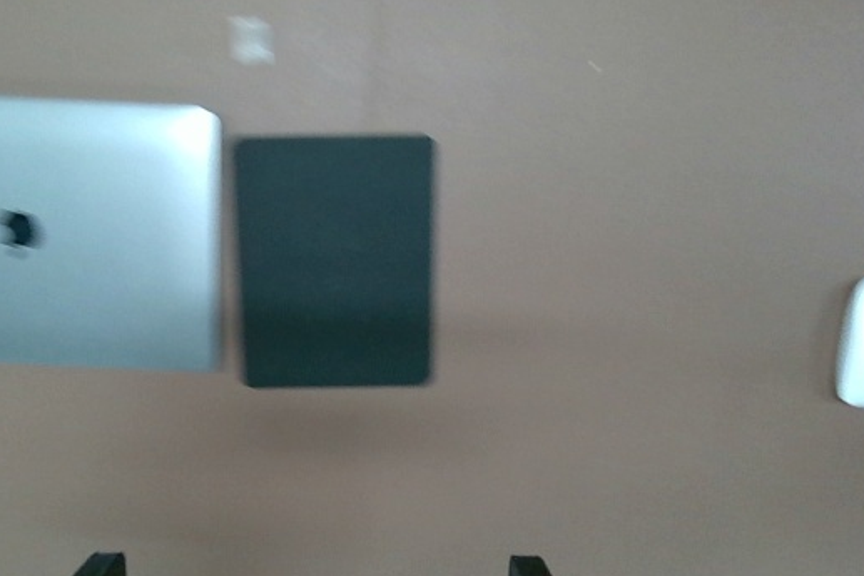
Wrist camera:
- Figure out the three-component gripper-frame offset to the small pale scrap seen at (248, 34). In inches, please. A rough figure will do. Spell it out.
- left three inches, up ten inches, forward fourteen inches
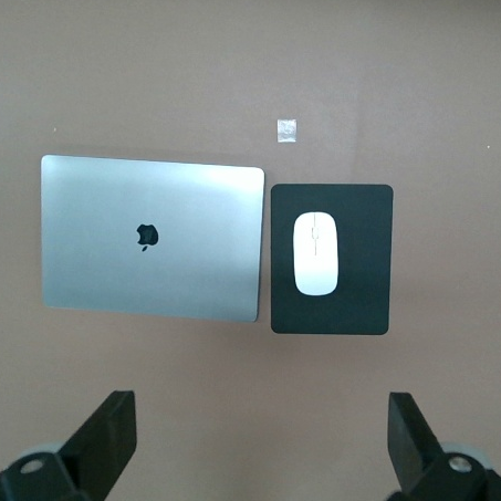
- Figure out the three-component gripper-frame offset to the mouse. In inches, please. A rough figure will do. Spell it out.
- right two inches, up two inches, forward sixteen inches
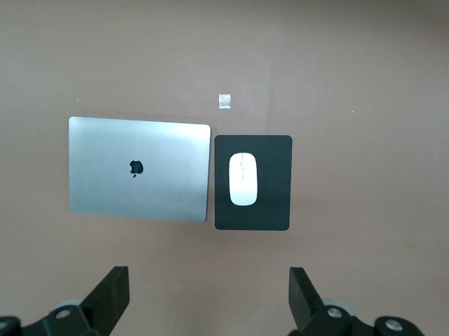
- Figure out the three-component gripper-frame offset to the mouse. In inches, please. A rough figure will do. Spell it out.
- right two inches, up two inches, forward sixteen inches
